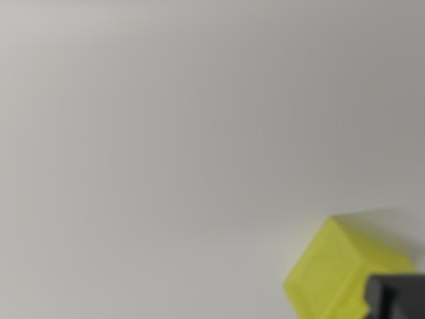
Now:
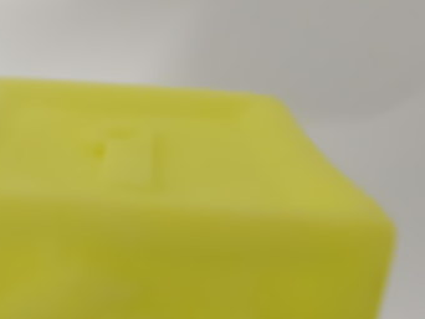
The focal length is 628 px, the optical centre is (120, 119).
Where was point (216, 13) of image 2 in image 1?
[405, 239]
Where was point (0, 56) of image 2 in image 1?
[306, 218]
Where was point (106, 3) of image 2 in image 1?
[363, 216]
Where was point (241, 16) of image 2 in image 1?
[414, 244]
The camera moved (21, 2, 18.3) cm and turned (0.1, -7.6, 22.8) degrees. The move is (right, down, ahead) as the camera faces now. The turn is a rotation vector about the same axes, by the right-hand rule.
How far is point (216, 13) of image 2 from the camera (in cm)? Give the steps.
In image 1: (405, 239)
Lens distortion: small
Corrected for the turn = (405, 239) rotated by (-0.1, 7.6, -22.8) degrees = (538, 103)
Parallax in x = 538 − 216 = 322 px
Pixels from centre = 538 − 120 = 418 px
Depth = (focal length × move right − pixels from centre × move ahead) / parallax = (628 × 21 − 418 × 18.3) / 322 = (13188 − 7649.4) / 322 = 5538.6 / 322 = 17.2 cm
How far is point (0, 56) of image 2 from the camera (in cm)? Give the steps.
In image 1: (306, 218)
Lens distortion: small
Corrected for the turn = (306, 218) rotated by (-0.1, 7.6, -22.8) degrees = (425, 123)
Parallax in x = 425 − 0 = 425 px
Pixels from centre = 425 − 120 = 305 px
Depth = (focal length × move right − pixels from centre × move ahead) / parallax = (628 × 21 − 305 × 18.3) / 425 = (13188 − 5581.5) / 425 = 7606.5 / 425 = 17.9 cm
